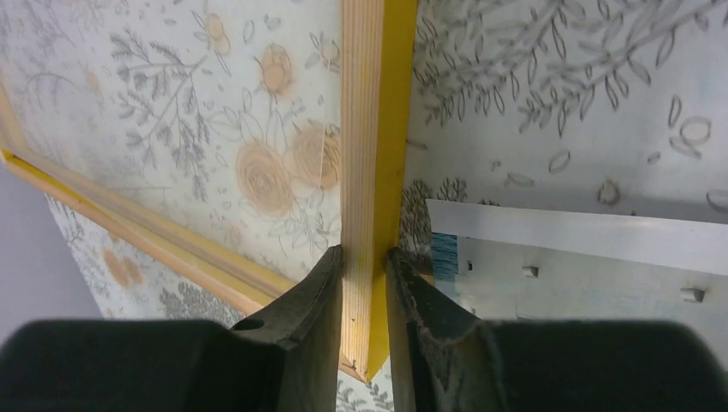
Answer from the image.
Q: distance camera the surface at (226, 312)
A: Somewhere near 0.265 m.
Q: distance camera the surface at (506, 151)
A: Somewhere near 0.112 m.
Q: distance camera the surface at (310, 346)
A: Somewhere near 0.076 m.
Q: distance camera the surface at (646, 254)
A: Somewhere near 0.100 m.
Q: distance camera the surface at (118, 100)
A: Somewhere near 0.233 m.
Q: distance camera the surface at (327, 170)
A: Somewhere near 0.157 m.
